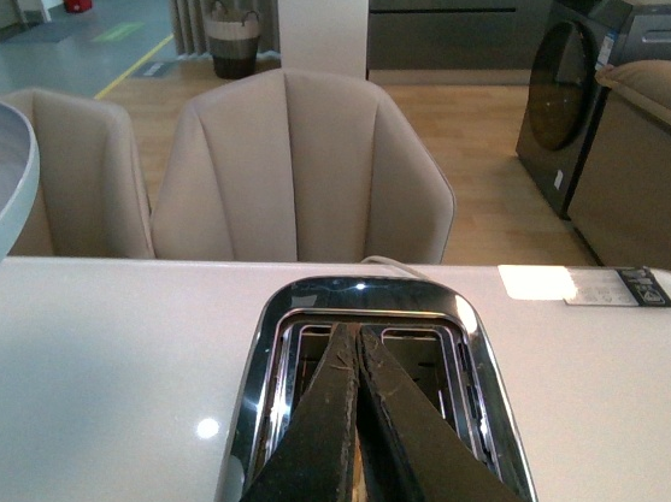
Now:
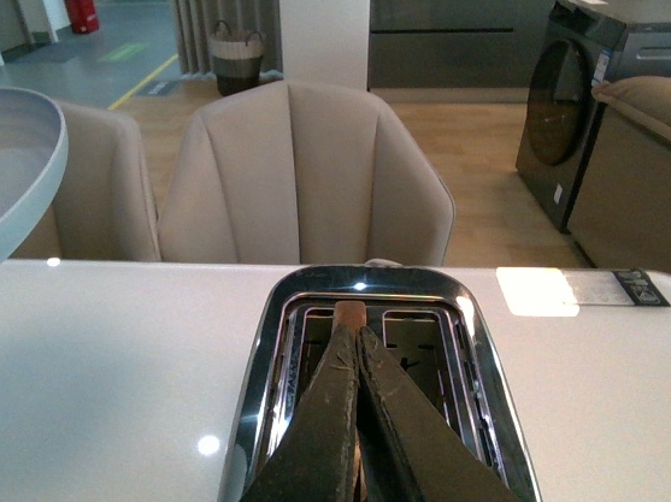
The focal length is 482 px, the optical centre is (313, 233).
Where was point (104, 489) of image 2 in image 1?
[96, 500]
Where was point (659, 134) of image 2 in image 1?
[664, 120]
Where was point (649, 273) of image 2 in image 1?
[654, 272]
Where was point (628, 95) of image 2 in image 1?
[632, 80]
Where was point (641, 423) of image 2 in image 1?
[644, 430]
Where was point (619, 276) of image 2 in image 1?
[623, 274]
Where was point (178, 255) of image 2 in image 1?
[173, 251]
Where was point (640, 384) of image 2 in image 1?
[643, 389]
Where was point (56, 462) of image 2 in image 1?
[47, 472]
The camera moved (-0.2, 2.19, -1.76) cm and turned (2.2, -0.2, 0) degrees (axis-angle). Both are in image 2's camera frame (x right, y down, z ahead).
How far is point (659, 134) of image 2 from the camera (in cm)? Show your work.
Same point in image 1: (664, 120)
Lens distortion: small
Without the rotation = (664, 120) rotated by (-2.2, 0.2, 0) degrees = (664, 139)
Parallax in x = 664 - 659 = 5 px, too small to triangulate
Depth ~ 141.9 cm
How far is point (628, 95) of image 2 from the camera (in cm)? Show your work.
Same point in image 1: (632, 80)
Lens distortion: small
Without the rotation = (632, 80) rotated by (-2.2, 0.2, 0) degrees = (631, 100)
Parallax in y = 100 - 95 = 5 px, too small to triangulate
Depth ~ 156.9 cm
